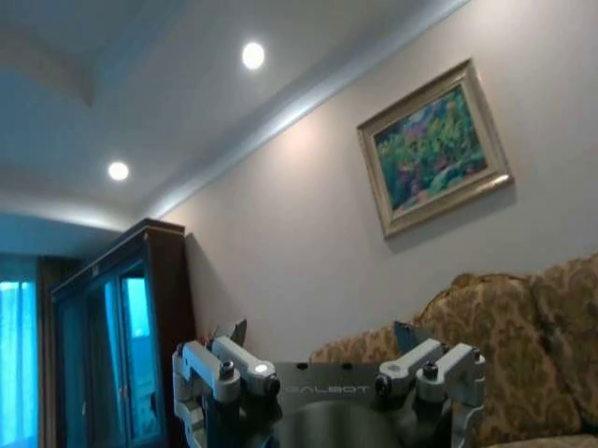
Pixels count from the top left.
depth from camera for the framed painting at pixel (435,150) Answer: ~1.968 meters
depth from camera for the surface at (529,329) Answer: ~1.422 meters
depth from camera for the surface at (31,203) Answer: ~2.610 meters
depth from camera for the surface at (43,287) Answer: ~3.290 meters
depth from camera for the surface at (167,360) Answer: ~2.382 meters
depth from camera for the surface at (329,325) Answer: ~2.179 meters
